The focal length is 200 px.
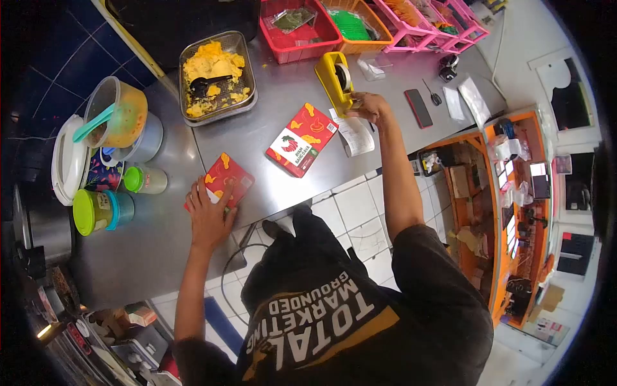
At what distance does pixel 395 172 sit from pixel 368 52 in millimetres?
477

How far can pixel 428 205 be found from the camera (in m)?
1.583

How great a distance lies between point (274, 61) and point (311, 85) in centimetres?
15.2

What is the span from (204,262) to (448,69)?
114.2 centimetres

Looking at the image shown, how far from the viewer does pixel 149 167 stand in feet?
1.531

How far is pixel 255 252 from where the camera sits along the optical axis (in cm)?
141.1

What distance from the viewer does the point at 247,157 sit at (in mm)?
552

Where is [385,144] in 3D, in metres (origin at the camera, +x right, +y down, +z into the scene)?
(0.179, -0.106, 0.400)

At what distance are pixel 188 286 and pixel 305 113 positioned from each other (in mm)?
505

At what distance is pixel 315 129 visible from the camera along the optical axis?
1.593ft

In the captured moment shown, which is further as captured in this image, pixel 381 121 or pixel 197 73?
pixel 197 73

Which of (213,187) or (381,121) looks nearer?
(381,121)

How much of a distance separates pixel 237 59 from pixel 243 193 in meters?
0.394

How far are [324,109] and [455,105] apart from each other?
24.56 inches

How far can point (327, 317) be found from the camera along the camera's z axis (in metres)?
0.274

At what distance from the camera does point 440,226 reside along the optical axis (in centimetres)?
151.2

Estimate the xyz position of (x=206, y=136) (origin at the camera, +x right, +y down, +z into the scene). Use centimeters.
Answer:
(-28.8, -16.8, 52.3)

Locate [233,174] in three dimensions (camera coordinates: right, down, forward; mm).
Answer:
(-172, -45, 463)

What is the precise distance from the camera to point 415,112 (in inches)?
23.53

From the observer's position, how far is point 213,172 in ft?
1.494

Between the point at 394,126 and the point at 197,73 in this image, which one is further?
the point at 197,73
